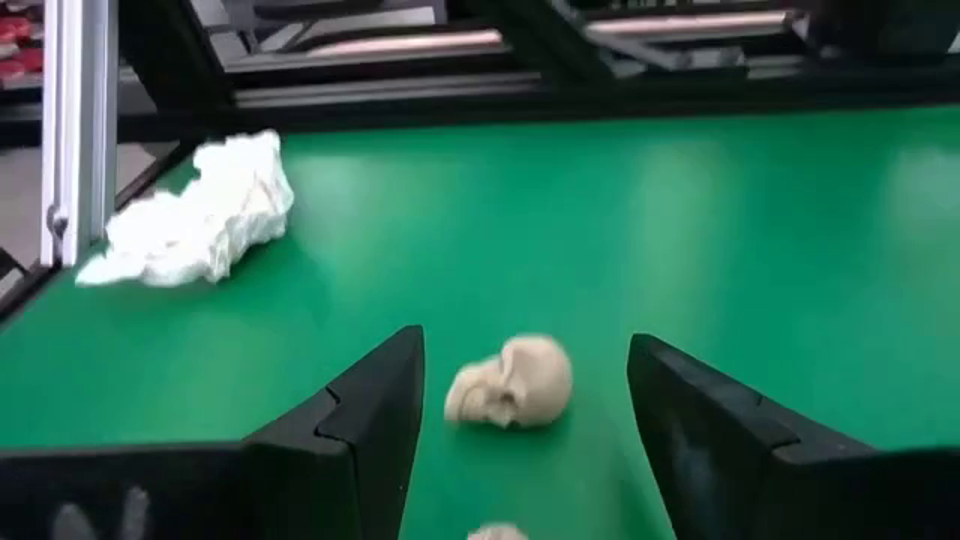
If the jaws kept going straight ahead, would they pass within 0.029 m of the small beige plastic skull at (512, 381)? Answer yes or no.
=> Yes.
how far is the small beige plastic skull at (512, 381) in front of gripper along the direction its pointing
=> Roughly 10 mm.
